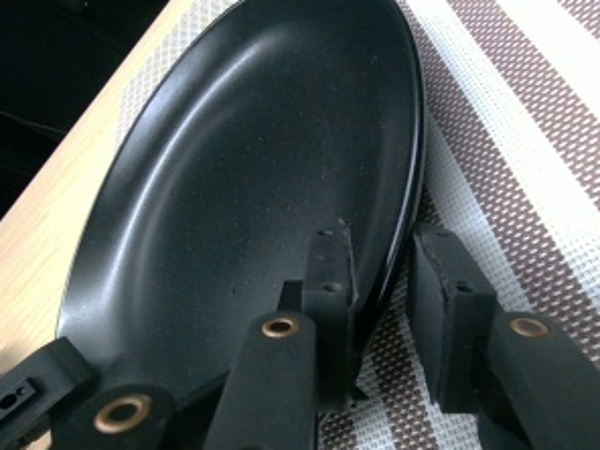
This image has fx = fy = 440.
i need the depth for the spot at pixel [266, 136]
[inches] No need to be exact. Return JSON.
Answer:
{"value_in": 8}
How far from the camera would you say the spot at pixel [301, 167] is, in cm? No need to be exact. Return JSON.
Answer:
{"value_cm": 17}
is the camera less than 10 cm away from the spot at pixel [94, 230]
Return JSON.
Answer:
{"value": false}
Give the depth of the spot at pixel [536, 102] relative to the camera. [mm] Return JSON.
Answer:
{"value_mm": 113}
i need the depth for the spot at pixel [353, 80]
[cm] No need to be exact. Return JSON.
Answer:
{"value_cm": 16}
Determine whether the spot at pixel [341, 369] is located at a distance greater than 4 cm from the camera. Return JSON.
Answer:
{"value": true}
